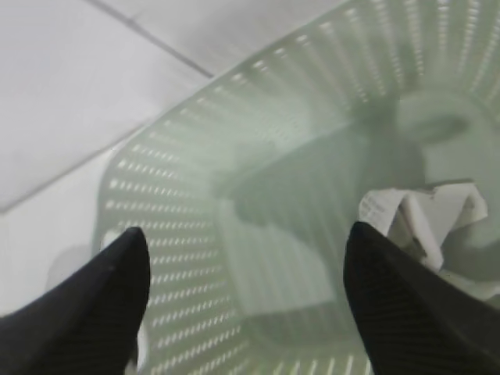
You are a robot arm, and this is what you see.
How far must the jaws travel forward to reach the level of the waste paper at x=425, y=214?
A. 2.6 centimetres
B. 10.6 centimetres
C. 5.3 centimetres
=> C
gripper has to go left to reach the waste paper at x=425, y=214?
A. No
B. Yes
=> A
